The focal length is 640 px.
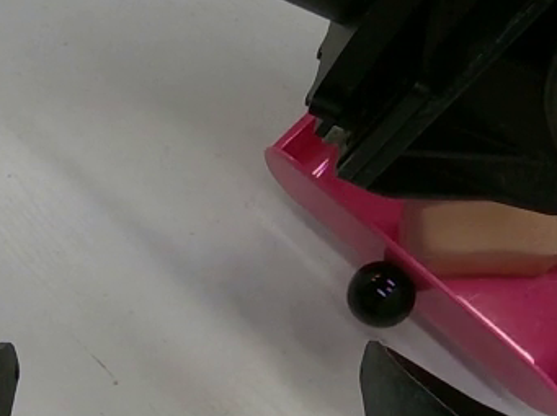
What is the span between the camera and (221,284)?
0.36 metres

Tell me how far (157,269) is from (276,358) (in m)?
0.09

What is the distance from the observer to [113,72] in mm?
438

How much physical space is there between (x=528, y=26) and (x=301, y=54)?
307mm

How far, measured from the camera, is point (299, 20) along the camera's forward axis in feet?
1.53

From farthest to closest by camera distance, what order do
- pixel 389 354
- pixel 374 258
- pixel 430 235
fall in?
pixel 374 258, pixel 430 235, pixel 389 354

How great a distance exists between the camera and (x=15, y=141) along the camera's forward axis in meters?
0.41

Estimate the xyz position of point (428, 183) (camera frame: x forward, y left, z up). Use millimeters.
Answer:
(216, -48, 7)

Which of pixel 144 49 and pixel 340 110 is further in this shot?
pixel 144 49

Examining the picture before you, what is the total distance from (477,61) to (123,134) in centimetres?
29.2

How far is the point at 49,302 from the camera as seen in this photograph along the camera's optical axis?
351mm

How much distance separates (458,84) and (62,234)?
273mm

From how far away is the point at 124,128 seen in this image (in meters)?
0.41

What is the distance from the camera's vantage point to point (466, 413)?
0.10m

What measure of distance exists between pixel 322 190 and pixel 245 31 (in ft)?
0.62

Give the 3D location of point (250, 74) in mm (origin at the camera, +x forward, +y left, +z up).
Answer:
(442, 20, 88)

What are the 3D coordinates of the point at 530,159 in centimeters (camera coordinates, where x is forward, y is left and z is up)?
(20.8, -7.7, 1.4)

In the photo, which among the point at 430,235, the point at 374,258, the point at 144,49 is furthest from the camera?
the point at 144,49

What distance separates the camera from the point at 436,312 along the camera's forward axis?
0.31 m

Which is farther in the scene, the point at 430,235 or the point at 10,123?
the point at 10,123

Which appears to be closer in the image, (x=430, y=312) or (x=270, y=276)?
(x=430, y=312)

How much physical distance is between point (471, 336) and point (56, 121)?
0.937 feet

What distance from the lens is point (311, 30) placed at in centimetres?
46.4
